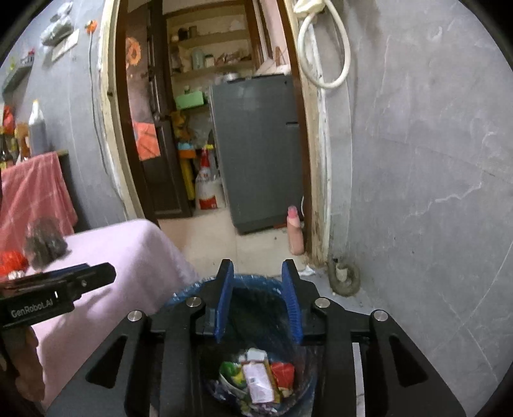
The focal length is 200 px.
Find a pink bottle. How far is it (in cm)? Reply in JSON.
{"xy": [296, 245], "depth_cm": 91.1}
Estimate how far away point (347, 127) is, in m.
0.575
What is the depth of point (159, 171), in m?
1.312
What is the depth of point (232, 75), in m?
1.495
